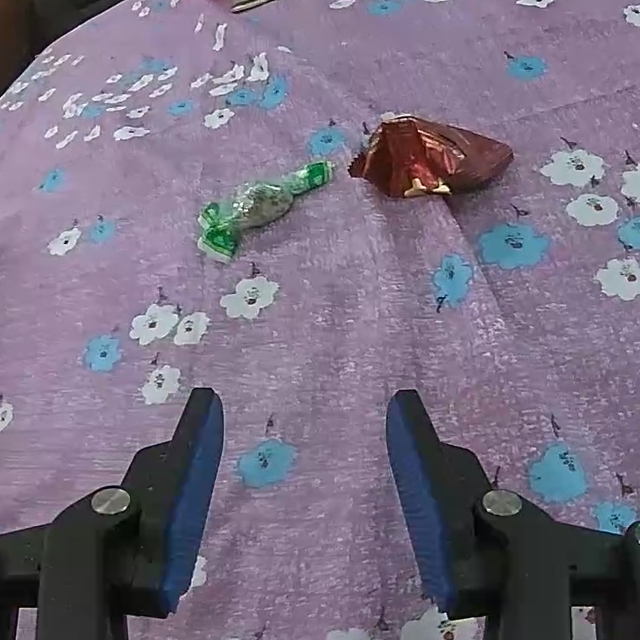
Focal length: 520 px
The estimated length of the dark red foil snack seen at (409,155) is 54 mm.
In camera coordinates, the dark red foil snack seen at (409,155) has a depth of 206 mm.
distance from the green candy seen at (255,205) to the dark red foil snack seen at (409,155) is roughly 74 mm
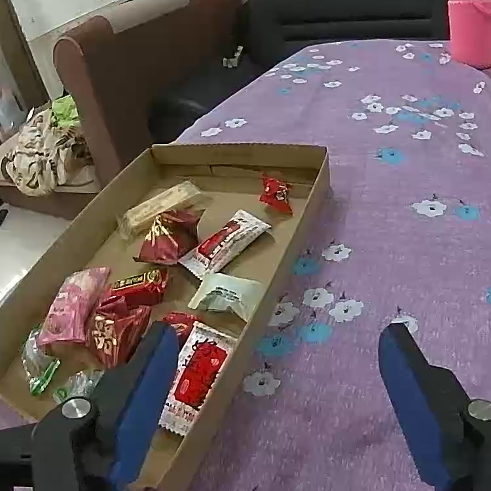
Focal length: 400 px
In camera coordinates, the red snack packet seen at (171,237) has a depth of 316 mm.
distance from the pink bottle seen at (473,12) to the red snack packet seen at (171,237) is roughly 524 mm
